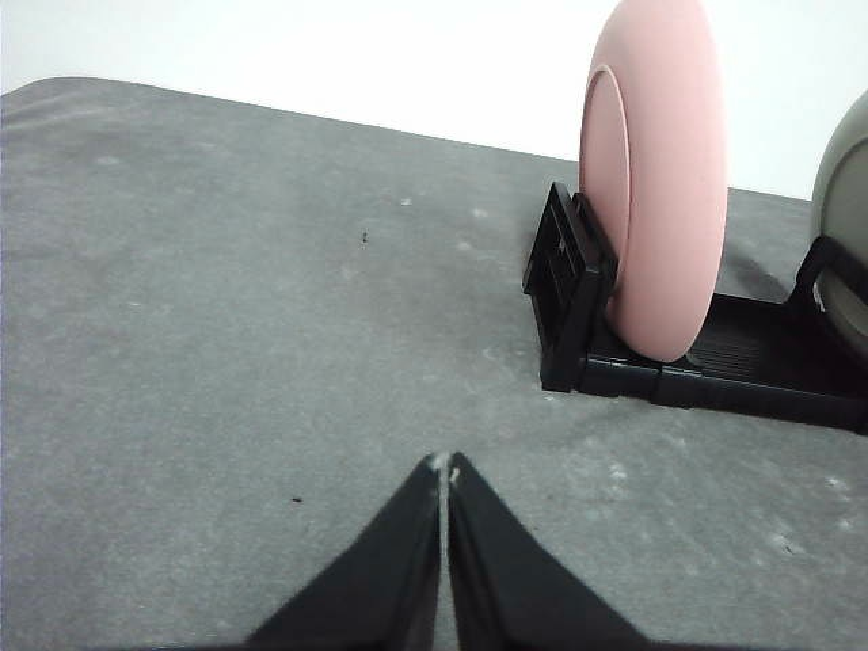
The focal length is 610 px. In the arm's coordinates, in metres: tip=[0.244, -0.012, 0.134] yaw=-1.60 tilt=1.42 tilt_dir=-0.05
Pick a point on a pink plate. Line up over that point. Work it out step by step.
Pink plate: at (665, 190)
Spot straight below the gripper: below the image
Offset right in the image ≈ 0.089 m
Offset up in the image ≈ 0.164 m
Image right, in the arm's axes = (cos(yaw), sin(yaw)) = (cos(-1.60), sin(-1.60)) = (-0.029, -1.000)
Image up, in the arm's axes = (-sin(yaw), cos(yaw)) = (1.000, -0.029)
Move = offset right × image right + offset up × image up = 0.089 × (-0.029, -1.000) + 0.164 × (1.000, -0.029) = (0.161, -0.094) m
Goal = tip + move = (0.244, -0.012) + (0.161, -0.094) = (0.405, -0.106) m
Length of the move = √(0.161² + (-0.094)²) = 0.186 m
Lined up to begin with (within 0.02 m)? 0.186 ≥ 0.02, so no
